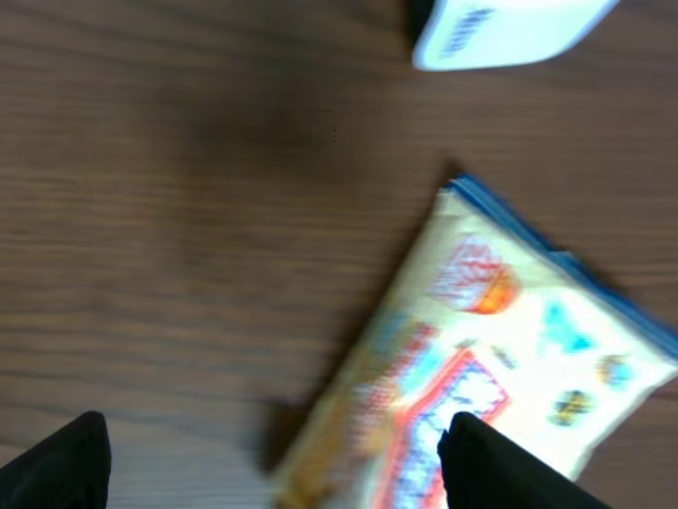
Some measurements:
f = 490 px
Pulling the scanner toward the side edge of the photo it's farthest from: right or left? Answer: Left.
To put the scanner dead centre, is aiming the camera a bit more to the right the correct fix? Answer: Yes.
